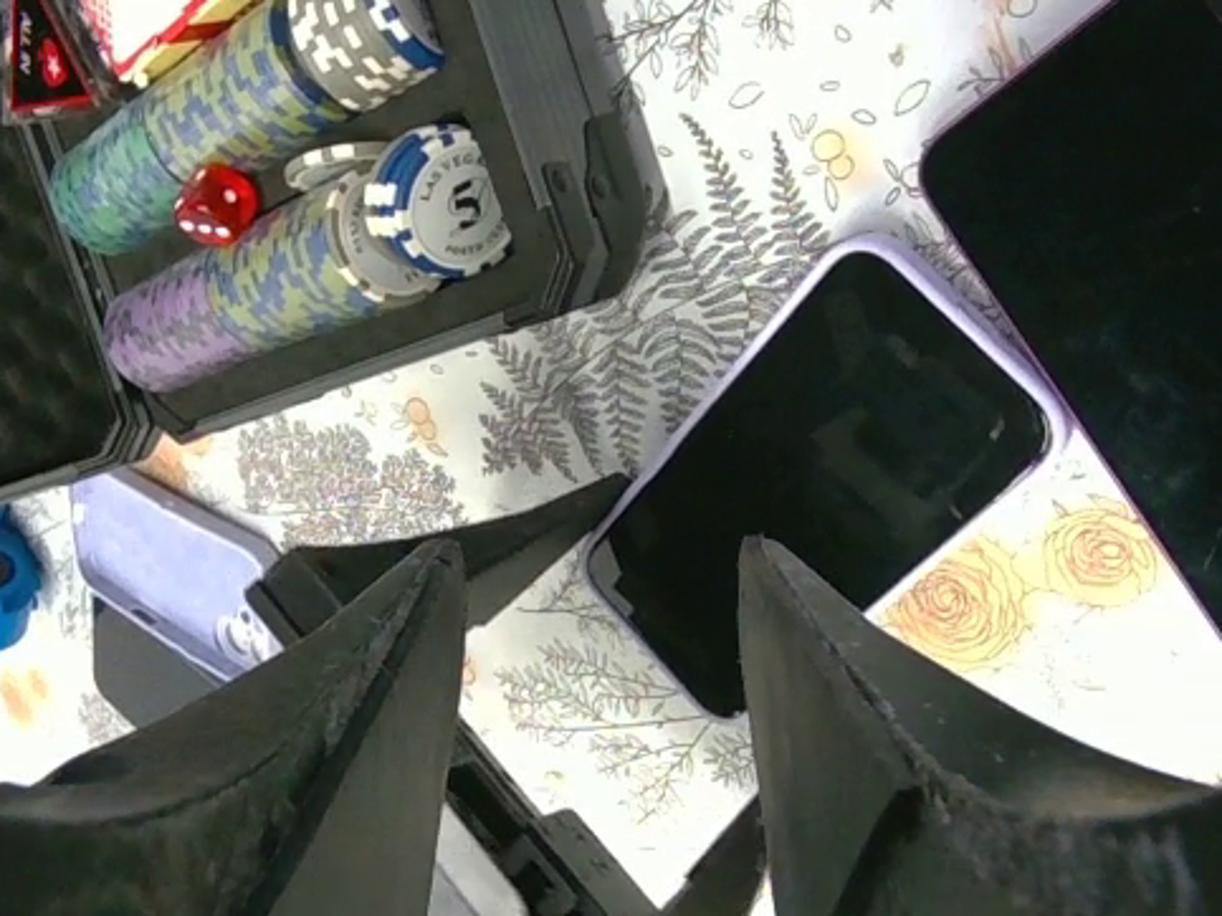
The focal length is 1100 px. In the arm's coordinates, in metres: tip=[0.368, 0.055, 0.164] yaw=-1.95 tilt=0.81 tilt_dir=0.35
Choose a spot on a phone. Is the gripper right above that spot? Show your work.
Phone: at (874, 423)
Where the gripper would land: (960, 343)
Gap right in the image ≈ -0.020 m
Gap up in the image ≈ -0.024 m
Image right, in the arm's axes = (cos(yaw), sin(yaw)) = (cos(-1.95), sin(-1.95)) = (-0.370, -0.929)
Image up, in the arm's axes = (-sin(yaw), cos(yaw)) = (0.929, -0.370)
Move = gap right · image right + gap up · image up = -0.020 · (-0.370, -0.929) + (-0.024) · (0.929, -0.370) = (-0.015, 0.027) m
New position = tip + move = (0.368, 0.055) + (-0.015, 0.027) = (0.353, 0.082) m
Length of the move = √((-0.015)² + 0.027²) = 0.031 m
Lined up (within 0.02 m)? 0.031 ≥ 0.02, so no
